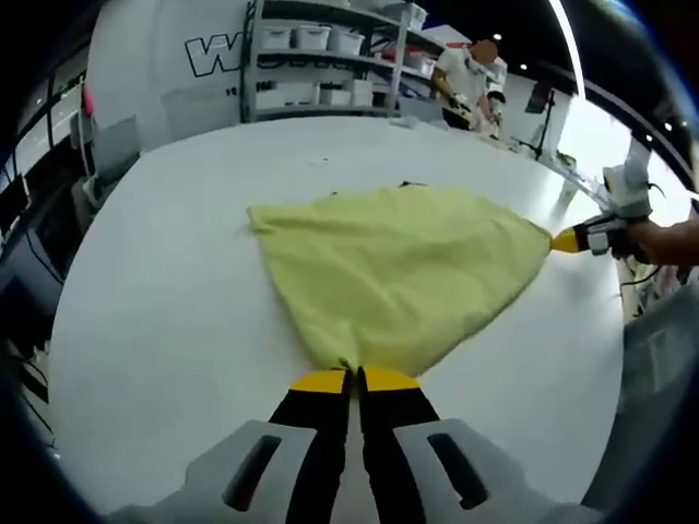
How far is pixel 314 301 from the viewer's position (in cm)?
15.6

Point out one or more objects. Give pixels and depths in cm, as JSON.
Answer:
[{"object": "person", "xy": [463, 78], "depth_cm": 117.2}, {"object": "yellow garment", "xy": [400, 274], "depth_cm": 18.0}, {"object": "white table", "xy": [164, 306], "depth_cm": 14.4}]

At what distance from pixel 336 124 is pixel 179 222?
68.3 cm

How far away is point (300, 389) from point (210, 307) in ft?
0.371

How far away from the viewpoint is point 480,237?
0.215m

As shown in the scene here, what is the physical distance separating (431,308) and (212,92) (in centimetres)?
257.1

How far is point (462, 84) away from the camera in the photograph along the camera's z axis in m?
1.196

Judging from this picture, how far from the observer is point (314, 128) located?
65.5 centimetres

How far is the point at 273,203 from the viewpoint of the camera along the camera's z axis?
26.9 centimetres

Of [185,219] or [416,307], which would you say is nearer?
[416,307]

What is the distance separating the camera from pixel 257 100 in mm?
1484

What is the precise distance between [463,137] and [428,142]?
563mm

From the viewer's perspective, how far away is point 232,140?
0.525 m

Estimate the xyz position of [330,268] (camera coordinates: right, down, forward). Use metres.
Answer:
(-0.017, 0.004, 0.173)

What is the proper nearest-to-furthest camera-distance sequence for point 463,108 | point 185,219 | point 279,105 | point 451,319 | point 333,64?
point 451,319 → point 185,219 → point 463,108 → point 279,105 → point 333,64

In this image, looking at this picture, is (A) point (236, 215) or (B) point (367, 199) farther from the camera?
(B) point (367, 199)

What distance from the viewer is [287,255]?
0.612 feet

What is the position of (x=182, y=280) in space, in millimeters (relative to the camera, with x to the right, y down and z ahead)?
(-153, 16, 167)
